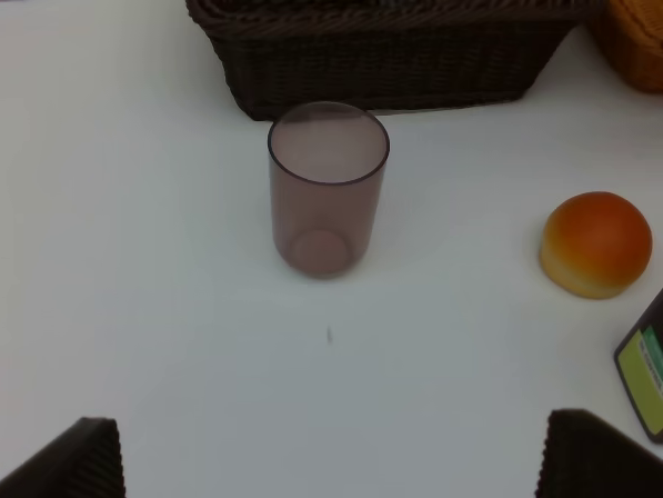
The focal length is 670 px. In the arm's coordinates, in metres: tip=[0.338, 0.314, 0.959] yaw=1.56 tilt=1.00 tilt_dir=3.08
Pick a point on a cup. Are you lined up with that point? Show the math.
Cup: pixel (328, 147)
Going straight down, the gripper lands: below the image
Error right in the image: about 0.019 m
Error up in the image: about 0.240 m
Image right, in the arm's axes = (cos(yaw), sin(yaw)) = (cos(1.56), sin(1.56)) = (0.011, 1.000)
Image up, in the arm's axes = (-sin(yaw), cos(yaw)) = (-1.000, 0.011)
Move = error right * image right + error up * image up = 0.019 * (0.011, 1.000) + 0.240 * (-1.000, 0.011) = (-0.240, 0.022) m
New position = tip + move = (0.338, 0.314) + (-0.240, 0.022) = (0.098, 0.336) m
Length of the move = sqrt((-0.240)^2 + 0.022^2) = 0.241 m
Lined up (within 0.02 m)? 0.241 >= 0.02, so no
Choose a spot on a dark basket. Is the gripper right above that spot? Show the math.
Dark basket: pixel (370, 55)
Going straight down, the gripper lands: below the image
Error right in the image: about 0.053 m
Error up in the image: about 0.348 m
Image right, in the arm's axes = (cos(yaw), sin(yaw)) = (cos(1.56), sin(1.56)) = (0.011, 1.000)
Image up, in the arm's axes = (-sin(yaw), cos(yaw)) = (-1.000, 0.011)
Move = error right * image right + error up * image up = 0.053 * (0.011, 1.000) + 0.348 * (-1.000, 0.011) = (-0.347, 0.057) m
New position = tip + move = (0.338, 0.314) + (-0.347, 0.057) = (-0.009, 0.371) m
Length of the move = sqrt((-0.347)^2 + 0.057^2) = 0.352 m
Lined up (within 0.02 m)? 0.352 >= 0.02, so no
